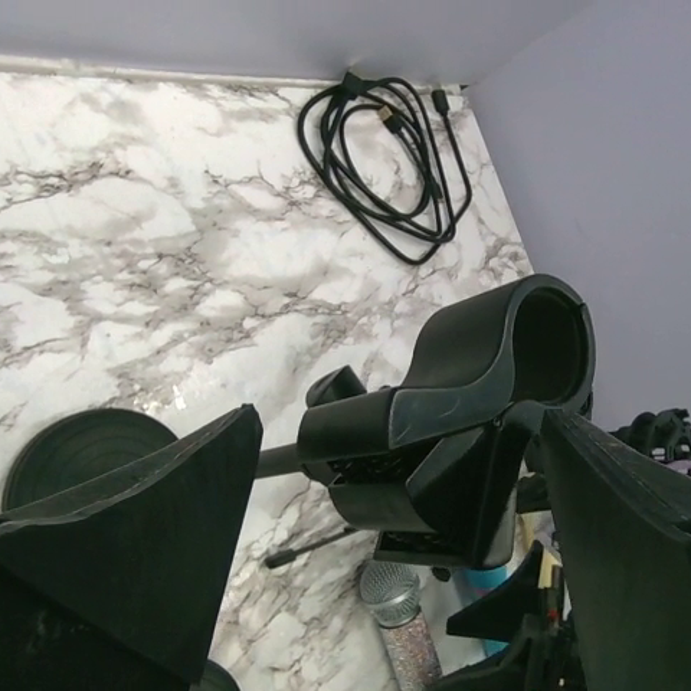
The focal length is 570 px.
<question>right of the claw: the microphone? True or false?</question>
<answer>false</answer>
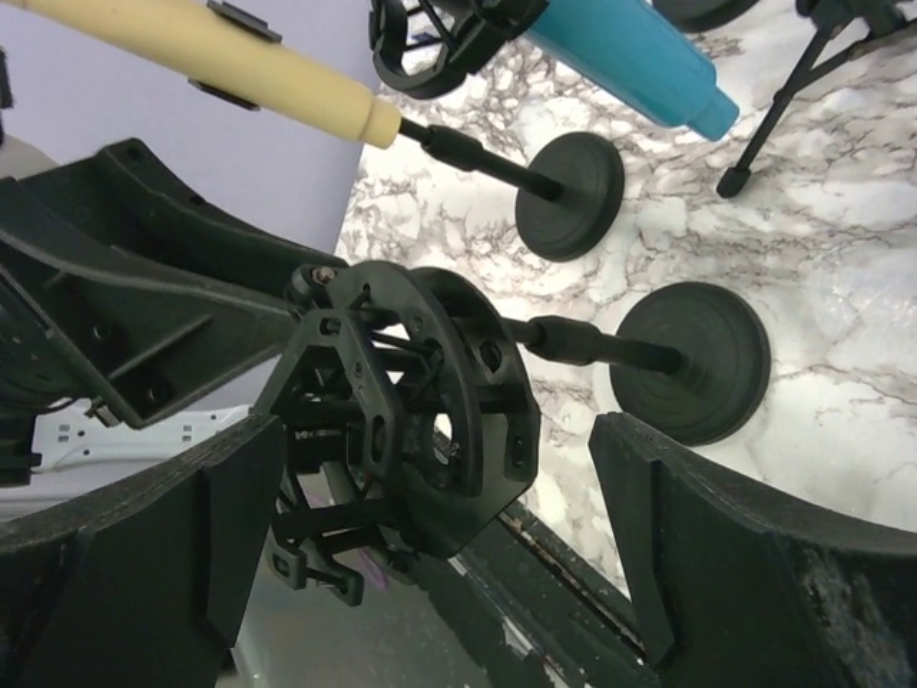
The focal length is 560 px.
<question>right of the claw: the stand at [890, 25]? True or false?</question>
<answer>true</answer>
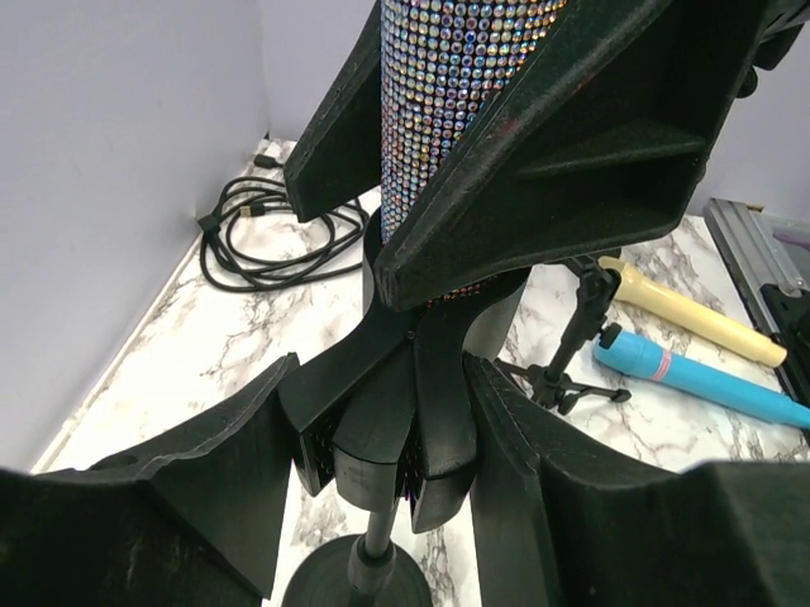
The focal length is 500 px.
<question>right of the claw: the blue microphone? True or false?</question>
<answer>true</answer>
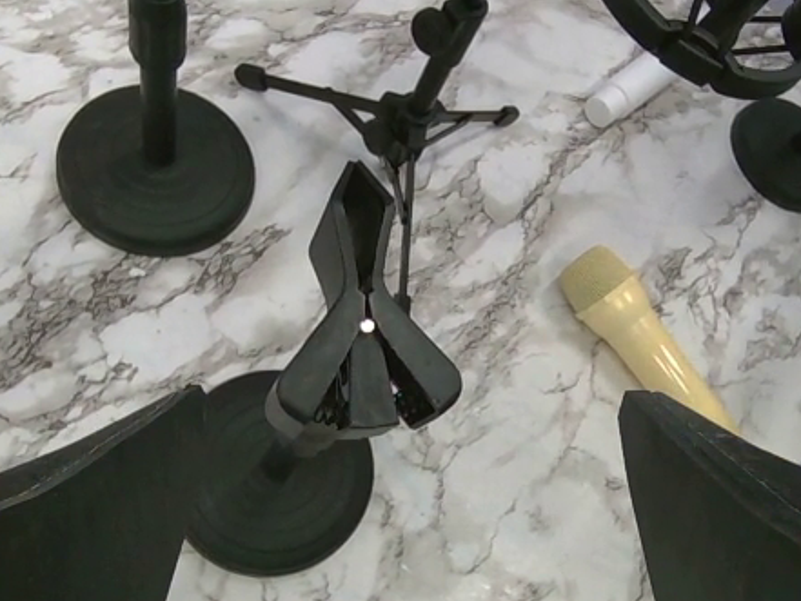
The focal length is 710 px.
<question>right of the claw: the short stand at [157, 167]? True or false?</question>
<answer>false</answer>
